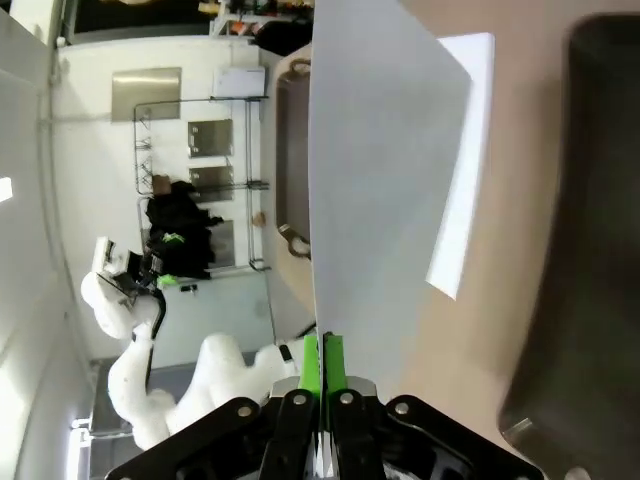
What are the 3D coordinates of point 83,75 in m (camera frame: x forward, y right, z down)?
(3.154, -2.760, -2.026)

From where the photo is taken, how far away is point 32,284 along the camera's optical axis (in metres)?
2.737

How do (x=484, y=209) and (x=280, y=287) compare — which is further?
(x=280, y=287)

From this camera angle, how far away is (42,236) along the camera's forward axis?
3099 millimetres

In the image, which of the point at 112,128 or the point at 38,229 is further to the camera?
the point at 112,128

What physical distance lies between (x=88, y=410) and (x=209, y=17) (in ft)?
16.439

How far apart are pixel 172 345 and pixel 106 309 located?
435.5 centimetres

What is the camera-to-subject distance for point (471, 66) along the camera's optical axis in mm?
320

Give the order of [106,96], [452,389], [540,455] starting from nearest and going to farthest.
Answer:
[540,455] → [452,389] → [106,96]

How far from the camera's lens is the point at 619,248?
0.206m

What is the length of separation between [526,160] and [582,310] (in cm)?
14.1

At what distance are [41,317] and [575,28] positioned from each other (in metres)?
4.128

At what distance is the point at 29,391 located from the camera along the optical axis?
2.194m

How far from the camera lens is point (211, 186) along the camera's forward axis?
4.222m

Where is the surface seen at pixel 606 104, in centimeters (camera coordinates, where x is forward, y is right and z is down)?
(19.4, 21.4, -11.0)

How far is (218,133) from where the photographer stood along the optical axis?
4.050 meters

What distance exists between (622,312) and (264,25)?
3.068m

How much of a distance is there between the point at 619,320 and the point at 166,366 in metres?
5.326

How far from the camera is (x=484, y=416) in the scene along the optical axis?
0.361 m

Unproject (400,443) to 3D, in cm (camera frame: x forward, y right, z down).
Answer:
(9.0, 2.2, 5.4)

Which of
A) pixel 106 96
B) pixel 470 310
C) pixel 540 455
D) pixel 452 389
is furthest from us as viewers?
pixel 106 96

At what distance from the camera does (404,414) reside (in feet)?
0.298
